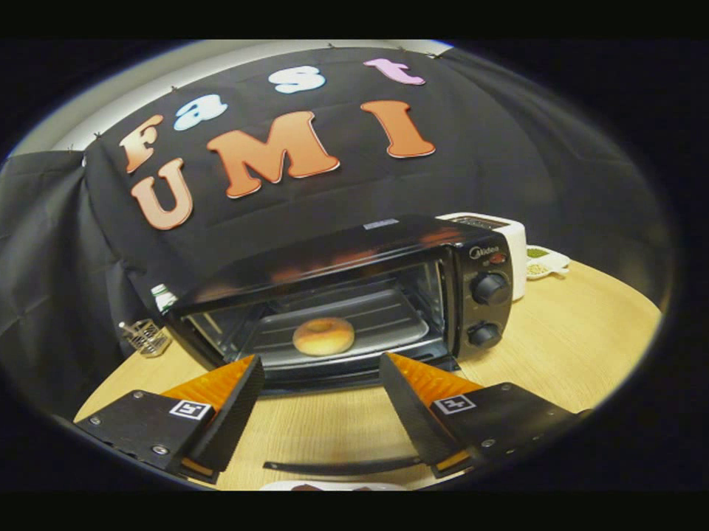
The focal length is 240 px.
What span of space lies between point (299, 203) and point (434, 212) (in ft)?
1.43

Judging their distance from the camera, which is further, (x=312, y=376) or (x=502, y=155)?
(x=502, y=155)

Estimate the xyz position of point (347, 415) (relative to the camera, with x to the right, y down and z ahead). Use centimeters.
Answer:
(-0.1, 19.6, 22.5)

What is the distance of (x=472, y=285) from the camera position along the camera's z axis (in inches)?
7.86

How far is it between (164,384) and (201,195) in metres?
0.69

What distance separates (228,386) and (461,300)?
200 millimetres

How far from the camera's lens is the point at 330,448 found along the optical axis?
0.18m

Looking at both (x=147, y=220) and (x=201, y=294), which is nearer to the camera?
(x=201, y=294)

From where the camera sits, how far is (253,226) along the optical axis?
2.427ft

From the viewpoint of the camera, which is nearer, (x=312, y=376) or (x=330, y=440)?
(x=330, y=440)

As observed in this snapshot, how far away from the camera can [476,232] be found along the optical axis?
0.684 feet

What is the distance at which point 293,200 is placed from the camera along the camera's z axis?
0.72 metres

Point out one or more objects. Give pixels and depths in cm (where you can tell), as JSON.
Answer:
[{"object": "tray", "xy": [390, 325]}, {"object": "white appliance", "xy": [518, 258], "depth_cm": 32.7}, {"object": "bagel", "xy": [323, 335]}, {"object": "wooden tabletop", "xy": [578, 346]}, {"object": "toaster oven", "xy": [356, 295]}]

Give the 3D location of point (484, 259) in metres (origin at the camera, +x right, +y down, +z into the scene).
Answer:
(0.116, -0.007, 0.193)

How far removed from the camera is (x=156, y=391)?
298 mm

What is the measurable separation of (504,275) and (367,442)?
9.16 inches

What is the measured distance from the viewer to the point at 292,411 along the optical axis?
0.789 feet

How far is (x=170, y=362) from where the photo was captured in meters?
0.42
